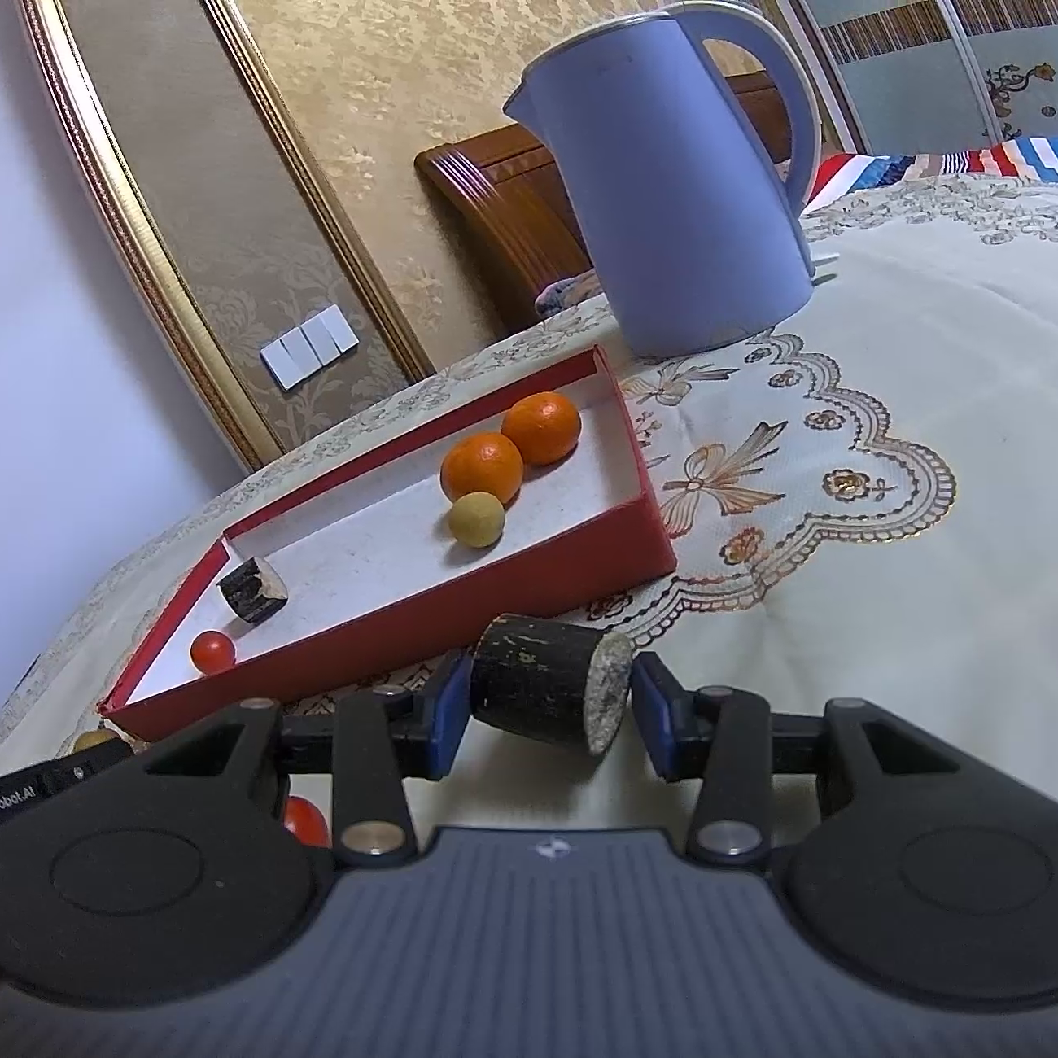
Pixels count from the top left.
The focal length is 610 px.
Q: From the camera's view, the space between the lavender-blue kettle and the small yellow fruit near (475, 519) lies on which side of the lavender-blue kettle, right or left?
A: left
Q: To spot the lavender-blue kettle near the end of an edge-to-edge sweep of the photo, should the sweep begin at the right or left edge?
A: left
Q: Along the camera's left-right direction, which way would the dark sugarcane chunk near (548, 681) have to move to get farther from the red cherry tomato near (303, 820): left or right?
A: right
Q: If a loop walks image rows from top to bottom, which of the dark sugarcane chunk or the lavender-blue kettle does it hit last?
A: the dark sugarcane chunk
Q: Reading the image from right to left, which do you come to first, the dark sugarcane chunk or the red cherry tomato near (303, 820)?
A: the dark sugarcane chunk
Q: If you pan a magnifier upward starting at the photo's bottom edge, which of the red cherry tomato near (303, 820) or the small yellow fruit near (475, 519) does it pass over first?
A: the red cherry tomato
